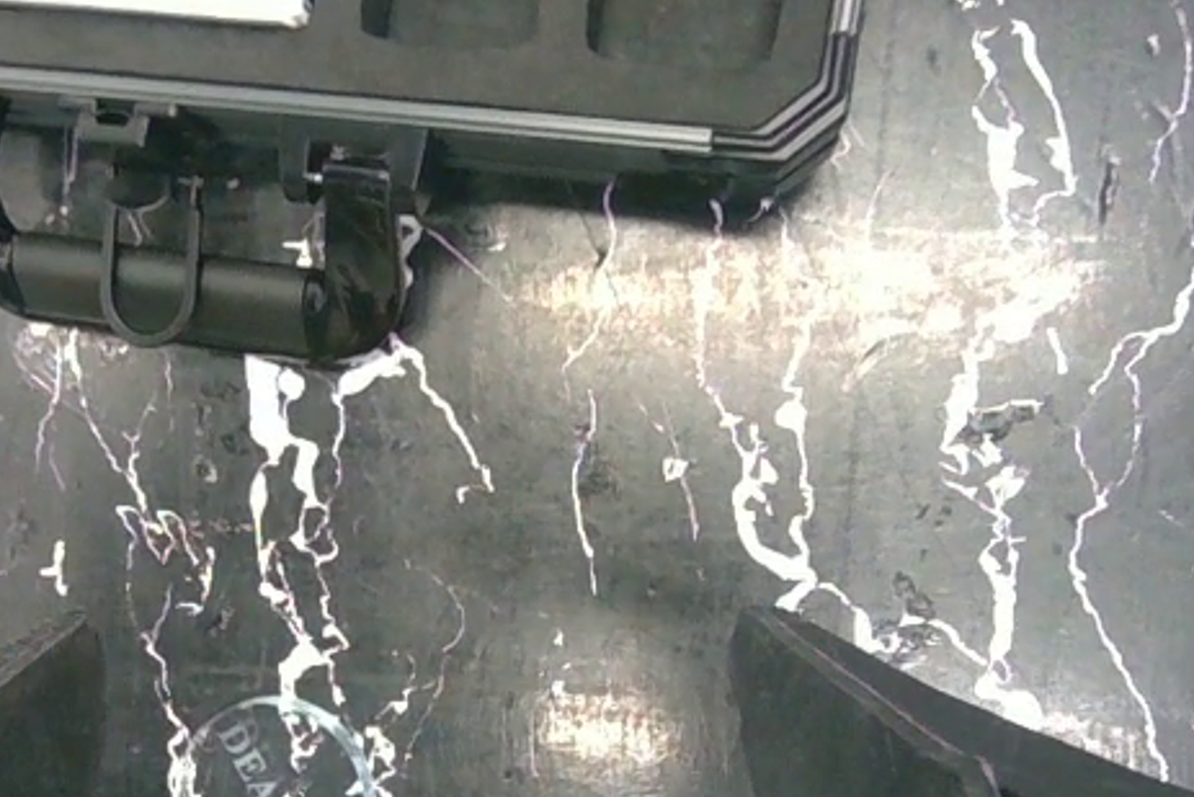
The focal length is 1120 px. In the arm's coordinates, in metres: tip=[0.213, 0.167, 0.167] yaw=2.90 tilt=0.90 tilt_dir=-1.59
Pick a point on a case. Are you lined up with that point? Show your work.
Case: at (604, 42)
Where the gripper would land if lowered straight down: (558, 550)
Error right in the image ~ 0.018 m
Error up in the image ~ 0.121 m
Image right, in the arm's axes = (cos(yaw), sin(yaw)) = (cos(2.90), sin(2.90)) = (-0.971, 0.239)
Image up, in the arm's axes = (-sin(yaw), cos(yaw)) = (-0.239, -0.971)
Move = error right * image right + error up * image up = 0.018 * (-0.971, 0.239) + 0.121 * (-0.239, -0.971) = (-0.046, -0.113) m
New position = tip + move = (0.213, 0.167) + (-0.046, -0.113) = (0.167, 0.054) m
Distance to move = sqrt((-0.046)**2 + (-0.113)**2) = 0.122 m
Lined up (within 0.02 m)? 0.122 >= 0.02, so no
